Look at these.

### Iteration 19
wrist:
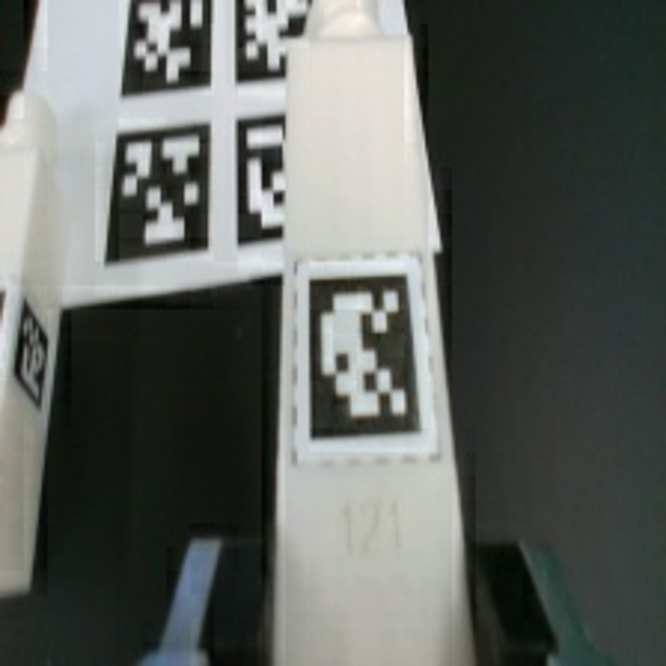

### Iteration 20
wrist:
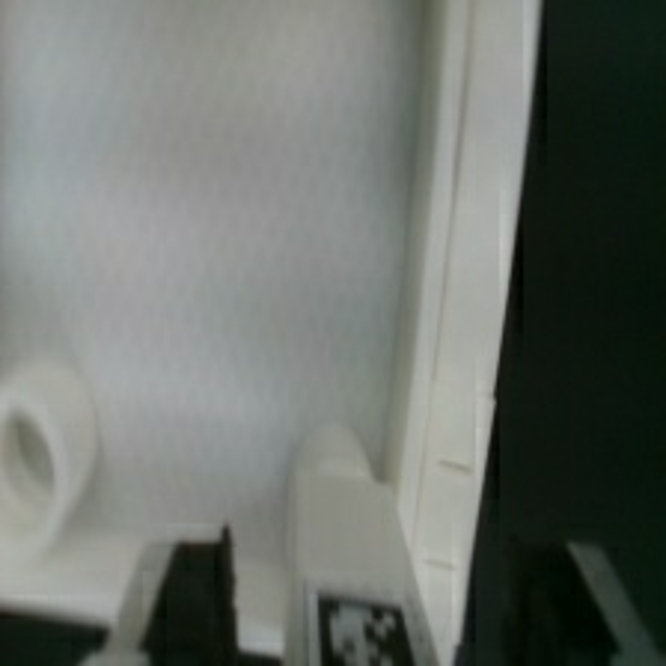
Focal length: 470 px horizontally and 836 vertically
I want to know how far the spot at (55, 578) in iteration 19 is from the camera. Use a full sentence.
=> The picture puts the spot at (55, 578) in iteration 19 at a depth of 18.1 centimetres.
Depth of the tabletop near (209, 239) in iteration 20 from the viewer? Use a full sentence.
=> The depth of the tabletop near (209, 239) in iteration 20 is 16.7 centimetres.
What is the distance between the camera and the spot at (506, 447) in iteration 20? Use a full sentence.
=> From the lens, the spot at (506, 447) in iteration 20 is about 19.0 centimetres away.
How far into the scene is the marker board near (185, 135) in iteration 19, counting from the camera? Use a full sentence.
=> Looking through the camera, the marker board near (185, 135) in iteration 19 is about 23.8 centimetres away.
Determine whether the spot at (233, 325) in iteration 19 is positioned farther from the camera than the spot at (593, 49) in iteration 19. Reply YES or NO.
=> NO
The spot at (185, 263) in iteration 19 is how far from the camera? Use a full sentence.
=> As far as I can tell, the spot at (185, 263) in iteration 19 is 21.8 centimetres from the camera.
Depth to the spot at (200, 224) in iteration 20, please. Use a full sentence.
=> From the lens, the spot at (200, 224) in iteration 20 is about 16.6 centimetres away.
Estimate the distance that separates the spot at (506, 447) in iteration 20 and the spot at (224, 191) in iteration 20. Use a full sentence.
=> The estimated distance from the spot at (224, 191) in iteration 20 to the spot at (506, 447) in iteration 20 is 12.3 centimetres.
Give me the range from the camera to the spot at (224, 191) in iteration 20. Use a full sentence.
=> The camera's distance to the spot at (224, 191) in iteration 20 comes out to 16.6 centimetres.
